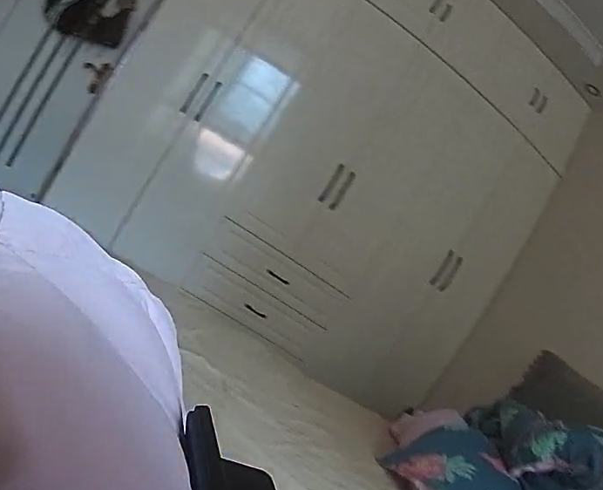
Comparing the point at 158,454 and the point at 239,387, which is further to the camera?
the point at 239,387

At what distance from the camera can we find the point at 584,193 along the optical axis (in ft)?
9.424

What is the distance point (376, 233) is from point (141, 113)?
1.344 metres

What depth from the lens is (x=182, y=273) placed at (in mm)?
2635

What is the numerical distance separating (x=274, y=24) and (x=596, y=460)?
2288 millimetres

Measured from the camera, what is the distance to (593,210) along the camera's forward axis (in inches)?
107.53

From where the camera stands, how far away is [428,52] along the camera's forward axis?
2.756 meters

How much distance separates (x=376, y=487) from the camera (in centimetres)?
122.3

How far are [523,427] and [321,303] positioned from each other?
1.546m

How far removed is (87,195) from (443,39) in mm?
2085

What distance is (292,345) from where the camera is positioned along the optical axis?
2839 millimetres

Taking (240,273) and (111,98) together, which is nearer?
(111,98)

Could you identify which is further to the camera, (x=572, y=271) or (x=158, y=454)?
(x=572, y=271)

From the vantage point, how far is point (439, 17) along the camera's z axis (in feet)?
8.998

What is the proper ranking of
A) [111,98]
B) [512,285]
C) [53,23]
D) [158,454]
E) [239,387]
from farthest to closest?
[512,285] → [53,23] → [111,98] → [239,387] → [158,454]

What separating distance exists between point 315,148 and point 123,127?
3.138 ft

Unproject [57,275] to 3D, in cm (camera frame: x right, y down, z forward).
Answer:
(-3.4, 0.4, 7.0)

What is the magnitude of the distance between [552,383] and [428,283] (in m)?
0.995

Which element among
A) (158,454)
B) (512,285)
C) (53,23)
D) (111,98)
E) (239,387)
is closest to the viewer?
(158,454)

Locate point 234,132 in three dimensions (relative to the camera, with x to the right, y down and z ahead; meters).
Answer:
(-0.310, -0.553, 2.584)

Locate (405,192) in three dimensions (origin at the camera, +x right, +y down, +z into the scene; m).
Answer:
(0.568, -0.283, 2.850)

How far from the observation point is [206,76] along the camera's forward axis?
2504 mm

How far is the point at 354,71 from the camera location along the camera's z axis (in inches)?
105.26
